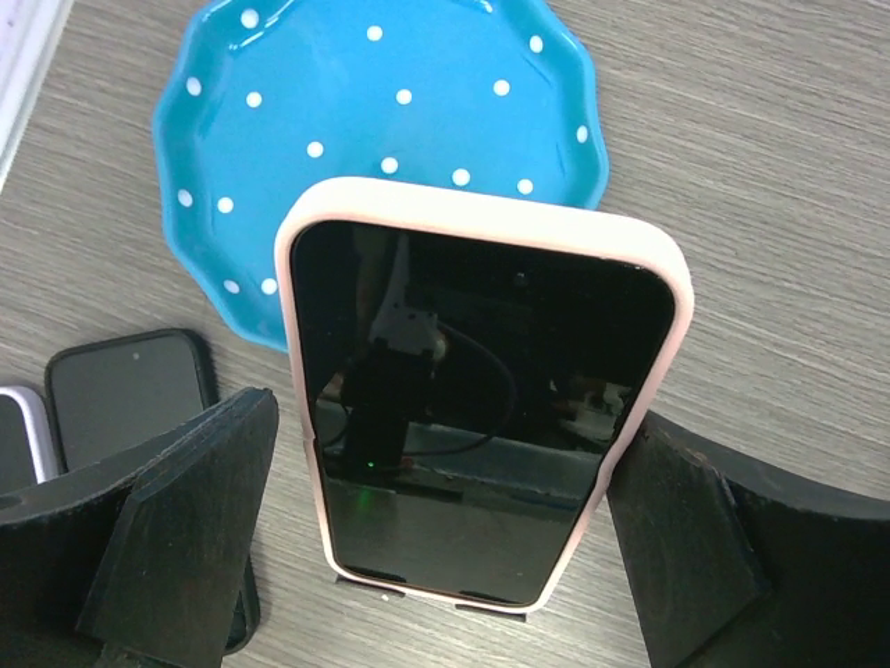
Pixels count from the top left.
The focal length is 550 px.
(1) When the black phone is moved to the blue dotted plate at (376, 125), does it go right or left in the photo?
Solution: Right.
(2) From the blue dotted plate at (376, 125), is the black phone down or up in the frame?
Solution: Down.
